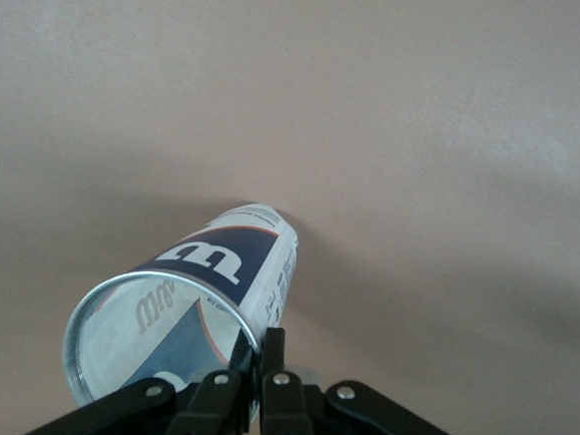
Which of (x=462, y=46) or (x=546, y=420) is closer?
(x=462, y=46)

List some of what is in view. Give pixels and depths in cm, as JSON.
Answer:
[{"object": "can", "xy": [218, 275], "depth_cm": 15.5}]

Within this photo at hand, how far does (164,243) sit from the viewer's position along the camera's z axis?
0.351m

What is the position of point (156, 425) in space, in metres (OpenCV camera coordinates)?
(-0.038, 0.059, 0.107)

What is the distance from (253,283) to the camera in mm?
166

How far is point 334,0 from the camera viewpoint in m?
0.313

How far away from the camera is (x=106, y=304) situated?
17.1 centimetres

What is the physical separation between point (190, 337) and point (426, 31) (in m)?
0.293

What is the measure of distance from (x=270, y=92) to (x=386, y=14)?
113 millimetres

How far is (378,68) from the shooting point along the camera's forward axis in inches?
12.64

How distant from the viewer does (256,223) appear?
0.245 m

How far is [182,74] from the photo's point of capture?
0.326 metres

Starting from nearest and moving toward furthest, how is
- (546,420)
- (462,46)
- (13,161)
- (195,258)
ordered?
(195,258) < (462,46) < (13,161) < (546,420)

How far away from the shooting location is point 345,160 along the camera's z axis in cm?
33.5

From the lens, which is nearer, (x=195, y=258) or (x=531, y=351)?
(x=195, y=258)

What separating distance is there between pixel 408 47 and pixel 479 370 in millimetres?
300

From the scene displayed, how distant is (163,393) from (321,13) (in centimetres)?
30.5

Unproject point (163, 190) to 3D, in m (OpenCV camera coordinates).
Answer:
(-0.113, -0.024, 0.343)
